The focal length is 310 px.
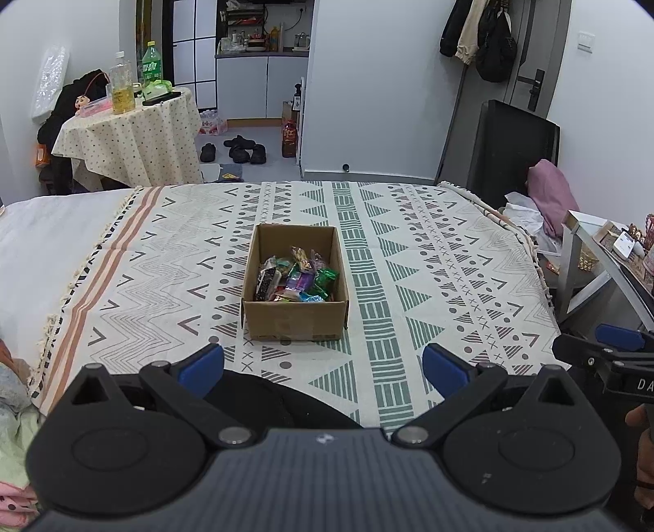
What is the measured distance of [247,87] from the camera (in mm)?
2419

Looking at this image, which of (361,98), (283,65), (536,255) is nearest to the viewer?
(536,255)

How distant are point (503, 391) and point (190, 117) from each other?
1.243m

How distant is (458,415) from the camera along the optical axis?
0.065 meters

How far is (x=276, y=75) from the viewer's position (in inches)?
93.28

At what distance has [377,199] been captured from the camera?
0.865 m

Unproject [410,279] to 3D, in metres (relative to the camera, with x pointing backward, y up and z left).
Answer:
(-0.621, -0.016, -0.182)

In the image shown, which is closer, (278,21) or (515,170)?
(515,170)

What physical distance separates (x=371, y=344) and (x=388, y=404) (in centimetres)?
11.1

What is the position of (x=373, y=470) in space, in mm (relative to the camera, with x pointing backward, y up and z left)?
(-49, -38, -9)

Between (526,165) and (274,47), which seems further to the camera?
(274,47)

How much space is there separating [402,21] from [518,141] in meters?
1.045

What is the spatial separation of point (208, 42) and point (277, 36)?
74.7 cm

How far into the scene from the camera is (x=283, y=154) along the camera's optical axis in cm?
212.9

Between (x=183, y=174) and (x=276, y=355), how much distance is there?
3.020 feet

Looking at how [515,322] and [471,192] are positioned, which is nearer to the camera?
[515,322]

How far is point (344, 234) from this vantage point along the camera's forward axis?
73.2 centimetres

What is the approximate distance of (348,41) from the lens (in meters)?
1.327

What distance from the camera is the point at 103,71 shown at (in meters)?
1.099

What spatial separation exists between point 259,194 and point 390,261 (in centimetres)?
43.1

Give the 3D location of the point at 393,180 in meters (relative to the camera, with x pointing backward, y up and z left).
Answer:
(-1.936, 0.614, -0.466)

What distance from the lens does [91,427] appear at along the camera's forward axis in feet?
0.160

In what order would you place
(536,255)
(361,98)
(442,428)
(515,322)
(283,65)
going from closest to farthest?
(442,428)
(515,322)
(536,255)
(361,98)
(283,65)
